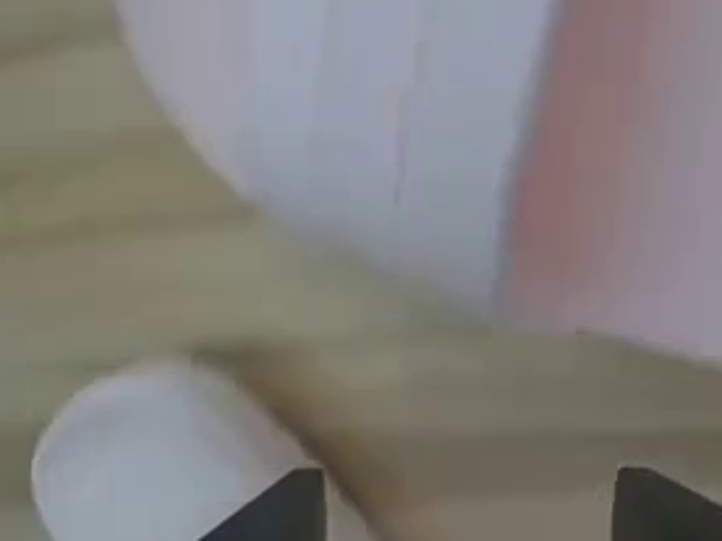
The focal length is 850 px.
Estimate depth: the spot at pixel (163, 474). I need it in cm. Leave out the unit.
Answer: 20.6
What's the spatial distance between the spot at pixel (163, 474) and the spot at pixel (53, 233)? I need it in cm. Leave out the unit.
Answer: 9.9
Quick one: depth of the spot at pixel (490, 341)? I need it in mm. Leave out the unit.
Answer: 203
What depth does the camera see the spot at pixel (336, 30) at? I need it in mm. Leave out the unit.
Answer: 148
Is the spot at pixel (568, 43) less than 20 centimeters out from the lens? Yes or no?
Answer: yes
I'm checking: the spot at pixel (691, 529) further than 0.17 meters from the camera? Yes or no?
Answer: no
